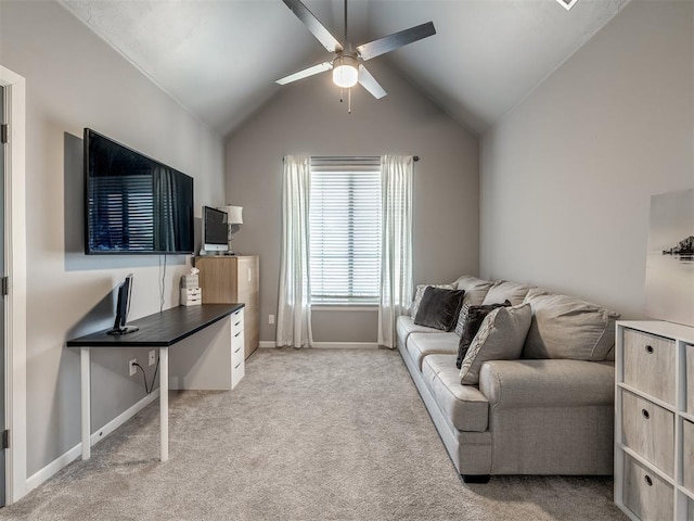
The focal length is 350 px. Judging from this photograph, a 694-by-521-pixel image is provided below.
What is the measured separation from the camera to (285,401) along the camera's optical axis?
2875 millimetres

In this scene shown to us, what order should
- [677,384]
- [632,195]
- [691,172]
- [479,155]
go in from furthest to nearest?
[479,155], [632,195], [691,172], [677,384]

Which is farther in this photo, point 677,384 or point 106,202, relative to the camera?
point 106,202

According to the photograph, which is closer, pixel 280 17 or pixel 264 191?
pixel 280 17

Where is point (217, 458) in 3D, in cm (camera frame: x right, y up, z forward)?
(-77, -118, 206)

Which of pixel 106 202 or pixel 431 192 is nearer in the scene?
pixel 106 202

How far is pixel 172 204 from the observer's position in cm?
294

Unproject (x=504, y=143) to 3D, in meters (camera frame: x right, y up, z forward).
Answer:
(1.70, 1.25, 3.72)

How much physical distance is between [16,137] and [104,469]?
1.83m

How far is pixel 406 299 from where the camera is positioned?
14.4 feet

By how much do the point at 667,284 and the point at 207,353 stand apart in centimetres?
322

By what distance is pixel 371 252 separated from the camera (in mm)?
4535

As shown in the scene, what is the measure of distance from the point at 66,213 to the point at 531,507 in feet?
9.63

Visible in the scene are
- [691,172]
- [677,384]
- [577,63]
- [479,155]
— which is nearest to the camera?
[677,384]

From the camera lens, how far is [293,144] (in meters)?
4.46

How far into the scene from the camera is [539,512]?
1.62 m

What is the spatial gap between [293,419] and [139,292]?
1.54 meters

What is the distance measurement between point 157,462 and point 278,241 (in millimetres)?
2869

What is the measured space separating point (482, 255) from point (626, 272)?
2.33m

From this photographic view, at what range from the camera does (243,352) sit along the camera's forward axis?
3471 mm

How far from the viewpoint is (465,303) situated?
11.3 ft

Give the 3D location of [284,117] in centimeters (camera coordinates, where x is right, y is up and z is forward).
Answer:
(-80, 184, 445)

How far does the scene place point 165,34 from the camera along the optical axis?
2598mm
